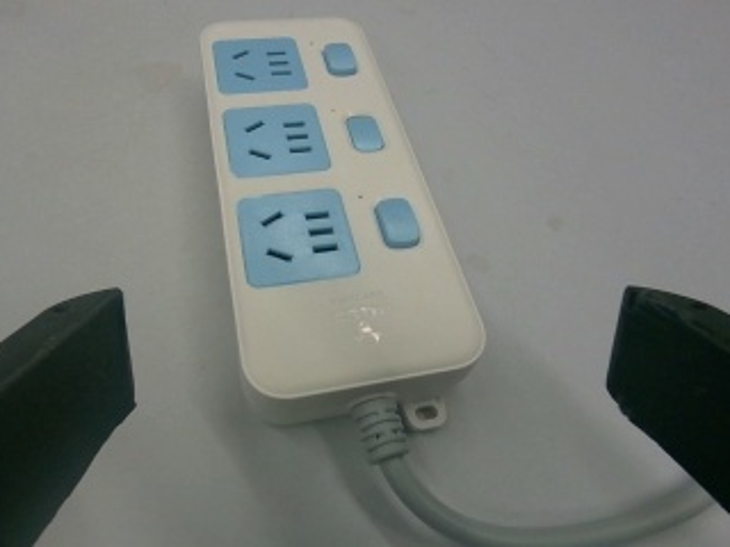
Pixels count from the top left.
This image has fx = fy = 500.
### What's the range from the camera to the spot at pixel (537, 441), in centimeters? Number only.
16.2

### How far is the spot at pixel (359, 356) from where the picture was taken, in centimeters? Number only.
13.5

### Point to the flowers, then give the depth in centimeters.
Not visible

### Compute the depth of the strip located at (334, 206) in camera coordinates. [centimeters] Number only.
16.0

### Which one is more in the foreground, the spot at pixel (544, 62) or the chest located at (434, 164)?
Not in the image

